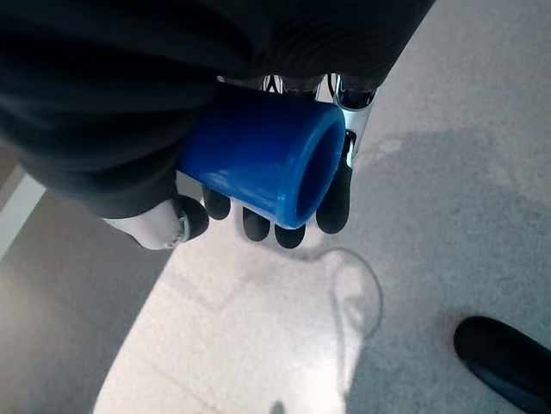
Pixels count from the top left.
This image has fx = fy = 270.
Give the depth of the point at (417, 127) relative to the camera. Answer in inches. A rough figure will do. The point at (417, 127) sits about 18 inches away.
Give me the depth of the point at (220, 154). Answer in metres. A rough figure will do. I'd estimate 0.08 metres.
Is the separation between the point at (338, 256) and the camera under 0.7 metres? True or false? true
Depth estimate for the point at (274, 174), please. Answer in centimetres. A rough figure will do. About 7 centimetres from the camera.
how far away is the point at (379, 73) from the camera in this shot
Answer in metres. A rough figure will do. The camera is 0.09 metres from the point at (379, 73).
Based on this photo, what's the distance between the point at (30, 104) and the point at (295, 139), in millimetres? Roughly 54 millimetres.
